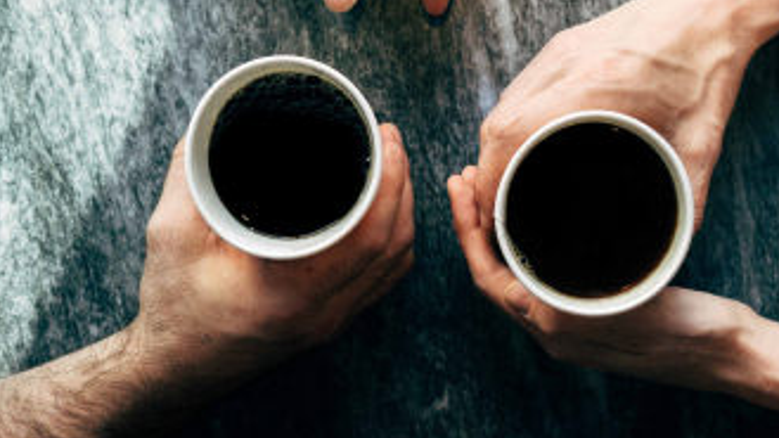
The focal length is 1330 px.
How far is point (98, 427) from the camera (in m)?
0.659
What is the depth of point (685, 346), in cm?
64.5
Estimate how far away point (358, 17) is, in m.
0.682
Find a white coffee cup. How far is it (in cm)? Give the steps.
Location: (654, 273)
Edge pixels: (581, 316), (628, 117)
Apparent size = √((628 - 581)² + (316 - 117)²) = 204 px
Real size ≈ 8.8 cm
Distance = focal length · real size / apparent size = 1330 · 8.8 / 204 = 57.4 cm
